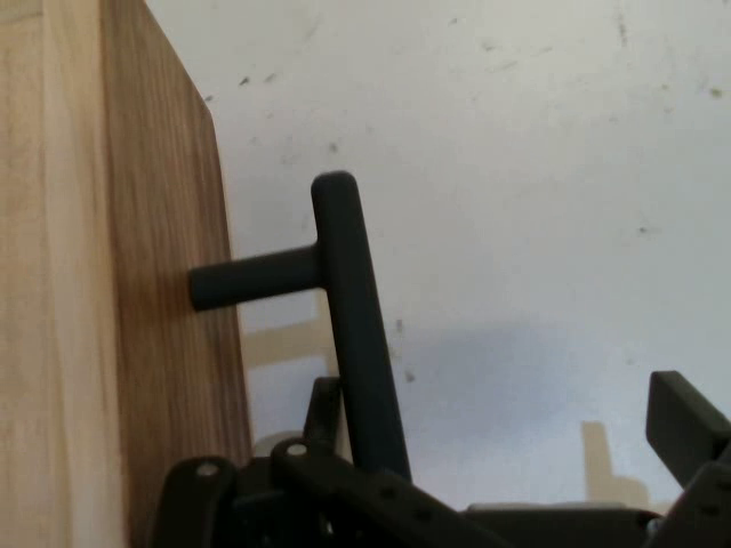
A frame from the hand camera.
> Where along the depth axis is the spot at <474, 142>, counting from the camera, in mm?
288
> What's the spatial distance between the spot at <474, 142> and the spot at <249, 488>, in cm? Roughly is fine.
20
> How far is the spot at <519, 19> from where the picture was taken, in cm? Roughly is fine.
30
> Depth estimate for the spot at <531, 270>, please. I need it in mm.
266
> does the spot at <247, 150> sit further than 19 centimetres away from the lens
Yes.
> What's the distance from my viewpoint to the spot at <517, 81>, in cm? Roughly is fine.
29
